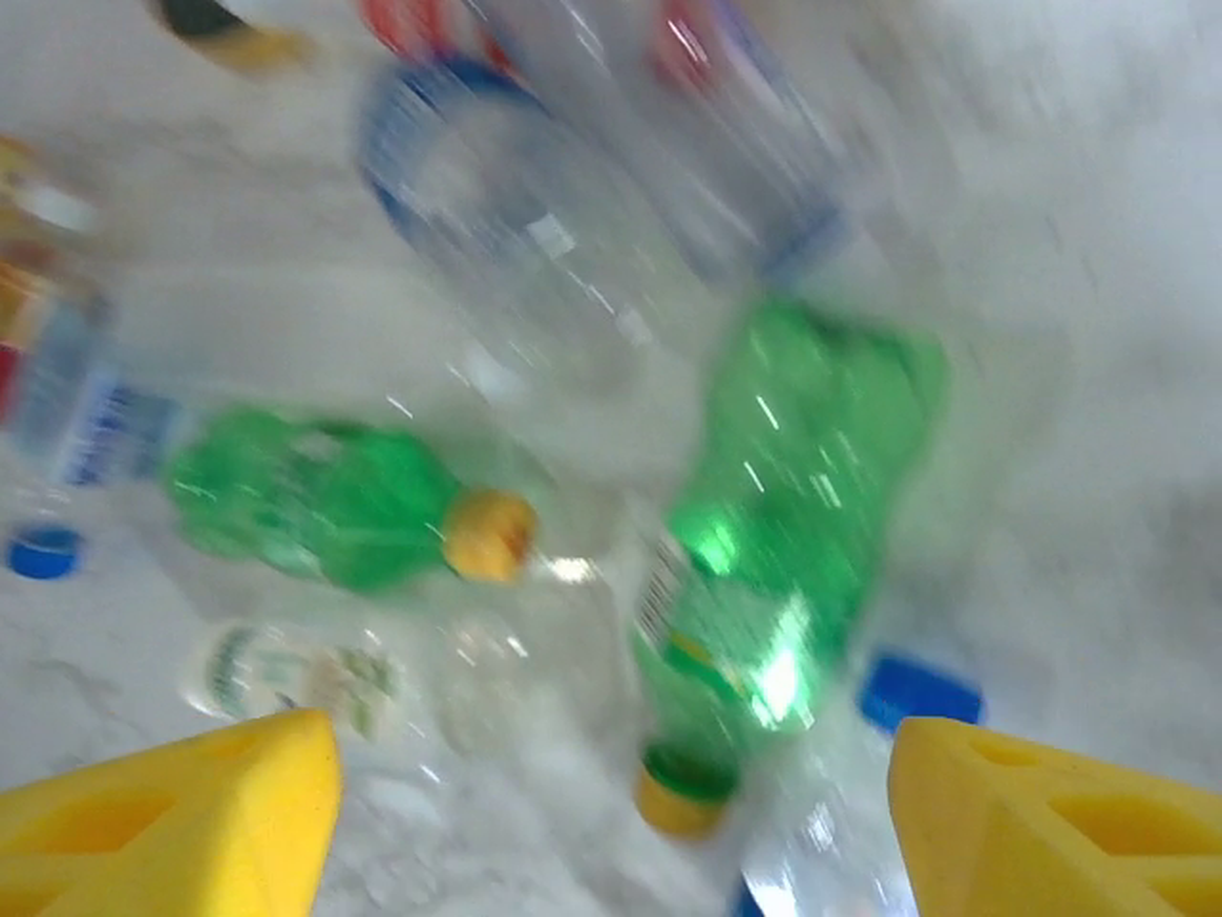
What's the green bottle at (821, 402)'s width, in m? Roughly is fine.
0.05 m.
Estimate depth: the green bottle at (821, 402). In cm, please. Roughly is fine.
18 cm.
